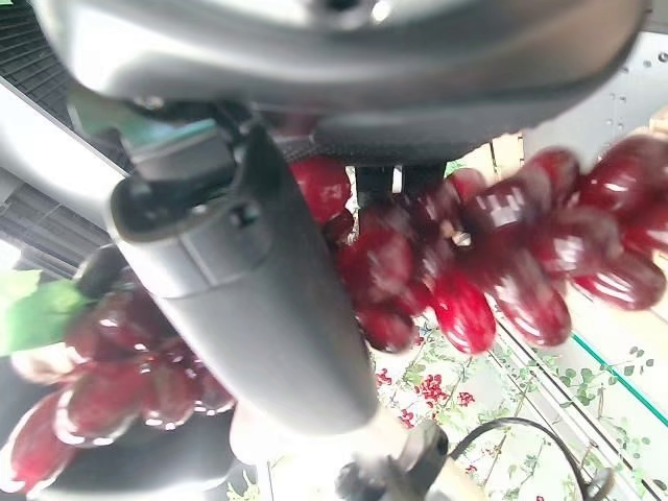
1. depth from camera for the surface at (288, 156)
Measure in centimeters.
8.3 centimeters
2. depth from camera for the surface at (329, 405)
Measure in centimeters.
7.8 centimeters
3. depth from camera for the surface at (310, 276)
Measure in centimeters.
6.6 centimeters
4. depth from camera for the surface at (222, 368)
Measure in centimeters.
6.8 centimeters
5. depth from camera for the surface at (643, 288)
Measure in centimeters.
7.8 centimeters
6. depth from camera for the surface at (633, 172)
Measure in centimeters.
8.2 centimeters
